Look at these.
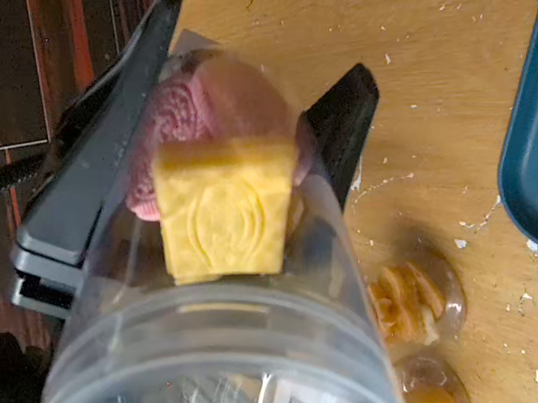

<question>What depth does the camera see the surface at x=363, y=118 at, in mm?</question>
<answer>167 millimetres</answer>
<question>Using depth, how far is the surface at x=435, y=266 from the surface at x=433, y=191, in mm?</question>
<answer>51 millimetres</answer>
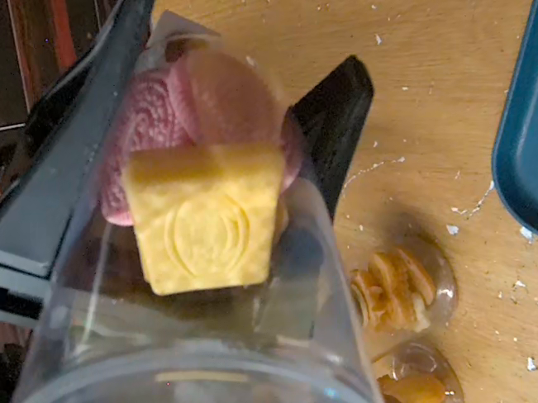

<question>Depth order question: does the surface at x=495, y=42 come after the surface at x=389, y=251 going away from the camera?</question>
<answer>No</answer>
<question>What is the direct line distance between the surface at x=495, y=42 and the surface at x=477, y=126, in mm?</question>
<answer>47 millimetres</answer>
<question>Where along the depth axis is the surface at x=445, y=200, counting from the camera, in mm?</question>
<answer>386 millimetres</answer>
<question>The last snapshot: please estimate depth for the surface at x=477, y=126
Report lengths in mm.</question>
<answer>354 millimetres</answer>
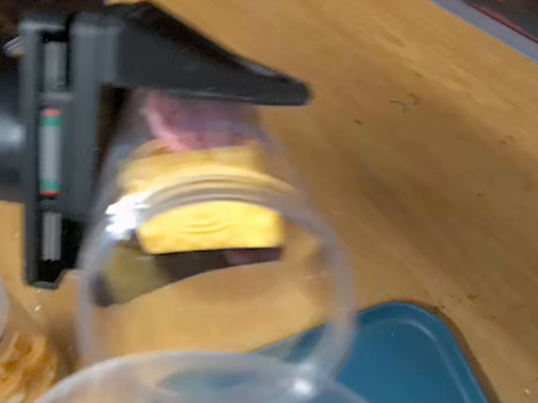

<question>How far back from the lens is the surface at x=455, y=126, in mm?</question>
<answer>518 millimetres</answer>
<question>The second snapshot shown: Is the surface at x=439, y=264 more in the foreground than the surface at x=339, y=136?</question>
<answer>No</answer>
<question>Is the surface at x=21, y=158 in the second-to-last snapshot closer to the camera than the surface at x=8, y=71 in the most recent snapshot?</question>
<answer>Yes</answer>
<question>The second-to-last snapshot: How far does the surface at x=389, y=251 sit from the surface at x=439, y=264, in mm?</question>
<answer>44 millimetres</answer>
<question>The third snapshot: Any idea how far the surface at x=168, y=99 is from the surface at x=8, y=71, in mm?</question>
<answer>62 millimetres</answer>
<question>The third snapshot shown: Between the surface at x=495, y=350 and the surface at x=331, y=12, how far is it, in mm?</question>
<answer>370 millimetres</answer>
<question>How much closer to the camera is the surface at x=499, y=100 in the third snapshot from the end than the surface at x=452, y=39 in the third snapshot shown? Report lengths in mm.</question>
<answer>226 millimetres</answer>
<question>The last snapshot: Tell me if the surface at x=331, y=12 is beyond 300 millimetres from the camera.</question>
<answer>Yes</answer>
